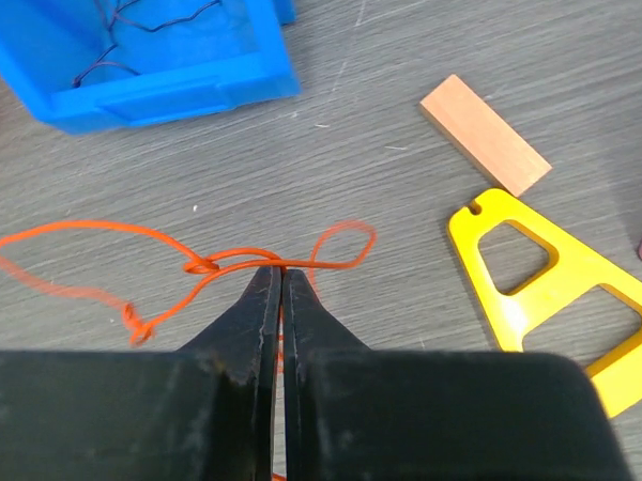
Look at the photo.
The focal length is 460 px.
Carrying the yellow triangle to the blue bin at [177, 90] means a horizontal move to the left in the frame.
In image terms, the vertical direction the blue bin at [177, 90] must move to reach the yellow triangle is down.
Taking the yellow triangle as reference, the tan block at [484, 136] appears on the left side in the photo.
